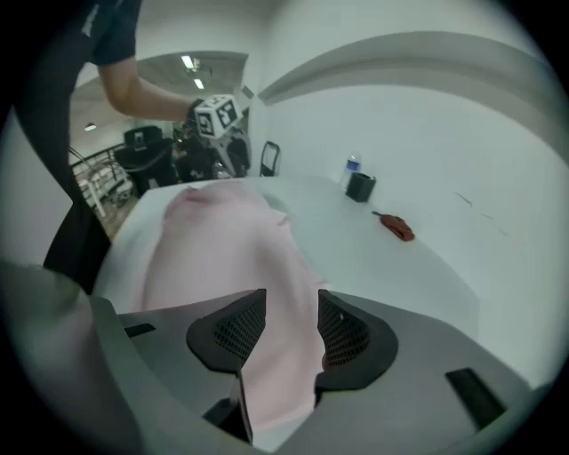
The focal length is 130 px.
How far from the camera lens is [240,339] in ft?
0.244

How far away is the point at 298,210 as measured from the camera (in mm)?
452

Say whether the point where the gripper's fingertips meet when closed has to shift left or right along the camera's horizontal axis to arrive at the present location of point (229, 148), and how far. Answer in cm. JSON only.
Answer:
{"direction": "left", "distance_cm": 14.4}

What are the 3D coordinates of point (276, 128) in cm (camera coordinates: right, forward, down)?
(-13.7, 136.3, -113.5)

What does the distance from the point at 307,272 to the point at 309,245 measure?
85 mm

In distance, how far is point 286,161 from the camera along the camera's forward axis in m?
1.282

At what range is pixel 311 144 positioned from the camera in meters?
0.900

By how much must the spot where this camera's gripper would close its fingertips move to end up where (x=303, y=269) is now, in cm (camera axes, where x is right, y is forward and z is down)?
(3.8, 14.6, 3.2)

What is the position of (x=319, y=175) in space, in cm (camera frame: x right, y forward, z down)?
(22.2, 89.4, -35.2)

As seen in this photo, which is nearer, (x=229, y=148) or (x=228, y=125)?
(x=228, y=125)

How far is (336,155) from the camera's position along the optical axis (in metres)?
0.726

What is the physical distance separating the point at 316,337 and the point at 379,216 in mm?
534

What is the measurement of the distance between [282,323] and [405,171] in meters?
0.643

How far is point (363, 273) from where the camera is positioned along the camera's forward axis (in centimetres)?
27.3

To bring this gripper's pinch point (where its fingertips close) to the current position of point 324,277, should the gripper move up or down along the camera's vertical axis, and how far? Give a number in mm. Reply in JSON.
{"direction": "down", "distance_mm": 51}

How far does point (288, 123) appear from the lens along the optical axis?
3.642 ft

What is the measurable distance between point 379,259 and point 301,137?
1061 mm

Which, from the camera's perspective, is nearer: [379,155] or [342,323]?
[342,323]

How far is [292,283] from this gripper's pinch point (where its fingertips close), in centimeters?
12.4

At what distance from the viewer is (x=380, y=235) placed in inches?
15.93

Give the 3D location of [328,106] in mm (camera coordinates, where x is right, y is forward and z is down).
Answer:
(256, 663, -755)

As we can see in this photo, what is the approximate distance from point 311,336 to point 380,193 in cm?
62.9

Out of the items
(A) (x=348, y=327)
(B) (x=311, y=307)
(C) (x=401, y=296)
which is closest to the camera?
(A) (x=348, y=327)

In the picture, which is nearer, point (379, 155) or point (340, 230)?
point (340, 230)

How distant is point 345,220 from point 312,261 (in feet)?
0.773

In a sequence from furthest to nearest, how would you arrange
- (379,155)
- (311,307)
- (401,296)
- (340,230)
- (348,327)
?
1. (379,155)
2. (340,230)
3. (401,296)
4. (311,307)
5. (348,327)

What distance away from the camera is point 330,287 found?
0.236m
